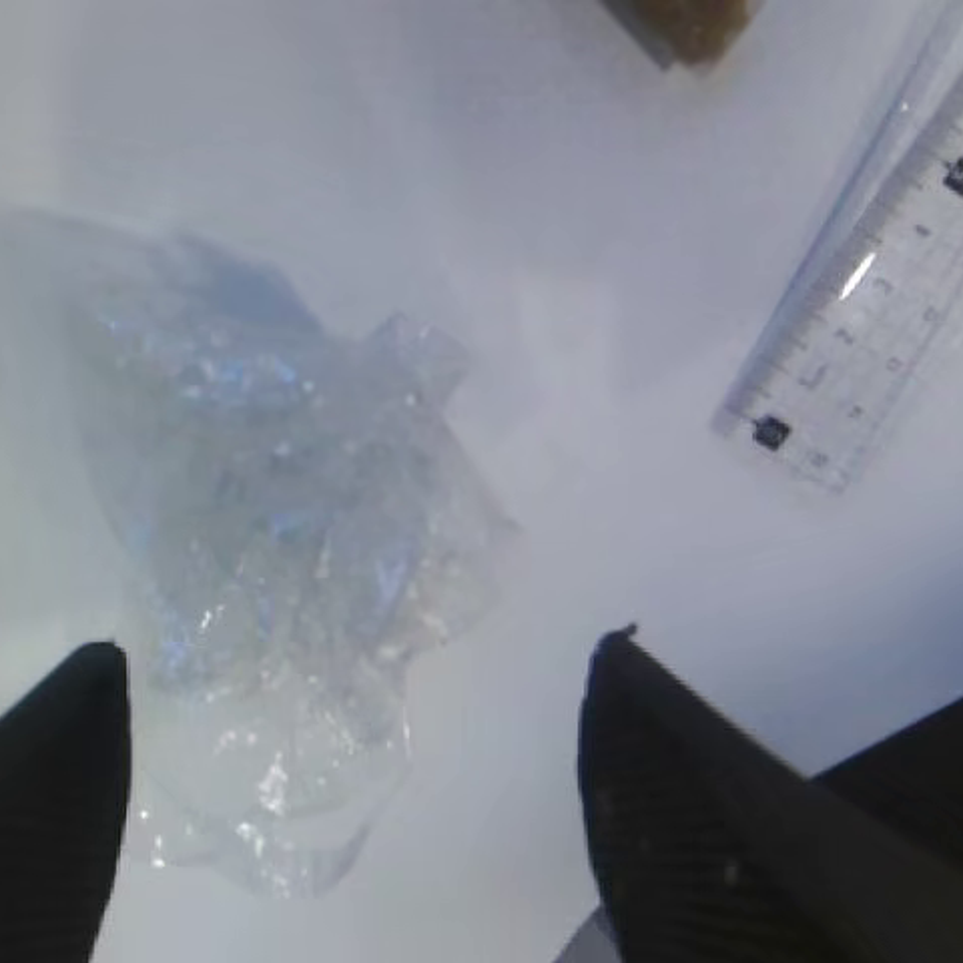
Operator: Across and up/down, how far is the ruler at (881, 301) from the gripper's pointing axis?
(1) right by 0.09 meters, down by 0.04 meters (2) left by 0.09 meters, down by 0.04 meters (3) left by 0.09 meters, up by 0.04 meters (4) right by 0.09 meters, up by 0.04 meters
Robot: 4
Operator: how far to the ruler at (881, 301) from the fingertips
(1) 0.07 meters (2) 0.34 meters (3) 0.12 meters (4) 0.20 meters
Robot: 3
